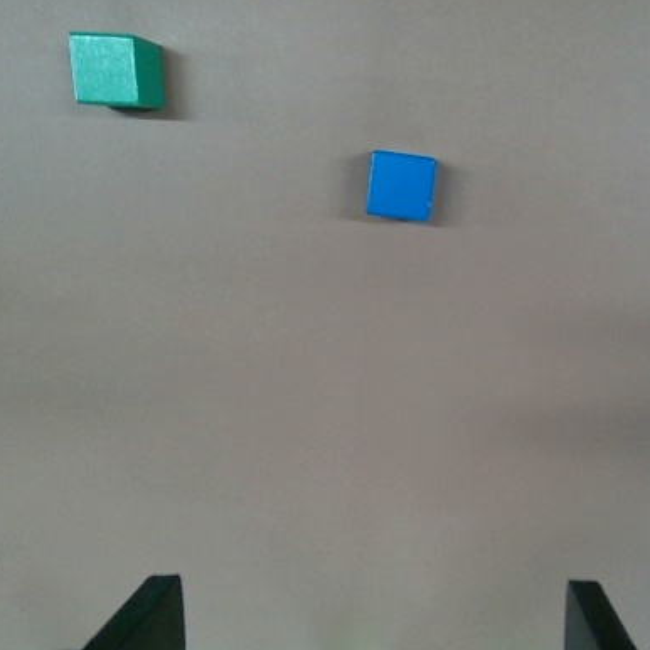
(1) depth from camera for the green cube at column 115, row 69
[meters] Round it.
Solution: around 0.48 meters
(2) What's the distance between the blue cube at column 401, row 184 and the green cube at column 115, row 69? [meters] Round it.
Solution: around 0.23 meters
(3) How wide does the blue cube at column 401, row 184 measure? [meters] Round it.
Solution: around 0.05 meters
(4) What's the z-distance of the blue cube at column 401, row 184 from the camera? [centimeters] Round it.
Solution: around 51 centimeters
